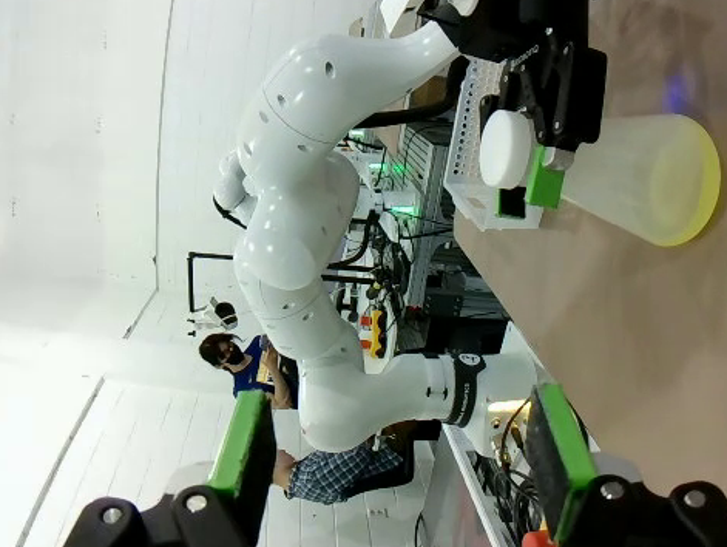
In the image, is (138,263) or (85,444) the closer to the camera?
(85,444)

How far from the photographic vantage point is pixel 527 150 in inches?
13.48

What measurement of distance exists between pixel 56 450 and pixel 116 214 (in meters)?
2.138

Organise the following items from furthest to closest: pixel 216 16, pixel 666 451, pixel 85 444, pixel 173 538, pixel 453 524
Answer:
pixel 216 16
pixel 85 444
pixel 453 524
pixel 666 451
pixel 173 538

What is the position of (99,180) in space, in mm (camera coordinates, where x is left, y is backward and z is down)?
(2160, -4165, -747)

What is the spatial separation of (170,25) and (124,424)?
9.543 feet

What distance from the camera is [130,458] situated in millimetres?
2946

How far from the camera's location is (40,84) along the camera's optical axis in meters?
3.766

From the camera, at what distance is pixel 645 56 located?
44.4 cm

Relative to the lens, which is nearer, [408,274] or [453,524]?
[453,524]

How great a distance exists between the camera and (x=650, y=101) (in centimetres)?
43.9

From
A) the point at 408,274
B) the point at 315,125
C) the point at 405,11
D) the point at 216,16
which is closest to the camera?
the point at 405,11

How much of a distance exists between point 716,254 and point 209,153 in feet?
14.206

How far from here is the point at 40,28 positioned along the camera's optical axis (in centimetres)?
359.2

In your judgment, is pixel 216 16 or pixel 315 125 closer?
pixel 315 125

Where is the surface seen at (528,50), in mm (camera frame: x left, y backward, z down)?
(-114, -354, -155)

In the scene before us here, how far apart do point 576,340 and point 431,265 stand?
4.940 feet

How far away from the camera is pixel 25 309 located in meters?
4.007

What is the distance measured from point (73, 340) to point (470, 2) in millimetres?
4202

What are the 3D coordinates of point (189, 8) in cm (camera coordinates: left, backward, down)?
(135.3, -380.1, -201.4)

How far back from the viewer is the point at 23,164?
3975 millimetres

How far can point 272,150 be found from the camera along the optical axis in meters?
0.531

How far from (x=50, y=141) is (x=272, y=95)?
14.236 feet
